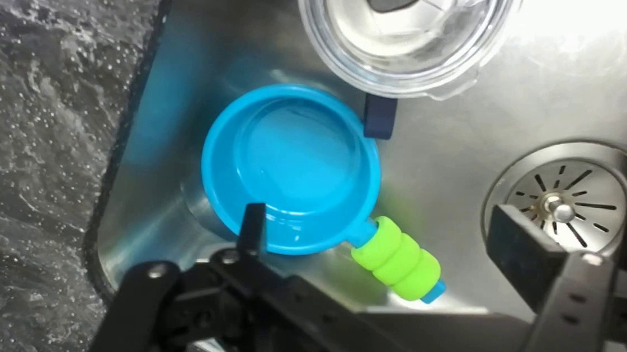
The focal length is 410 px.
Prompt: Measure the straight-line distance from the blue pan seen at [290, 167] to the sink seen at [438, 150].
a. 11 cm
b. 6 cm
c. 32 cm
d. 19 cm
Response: a

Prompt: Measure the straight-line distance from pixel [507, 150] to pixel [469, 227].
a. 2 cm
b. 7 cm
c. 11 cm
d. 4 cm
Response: b

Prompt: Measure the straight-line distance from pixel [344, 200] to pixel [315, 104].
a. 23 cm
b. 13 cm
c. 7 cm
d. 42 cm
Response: c

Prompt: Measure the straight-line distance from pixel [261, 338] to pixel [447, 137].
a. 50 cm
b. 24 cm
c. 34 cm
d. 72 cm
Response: b

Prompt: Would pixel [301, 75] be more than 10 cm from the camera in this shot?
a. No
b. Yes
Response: b

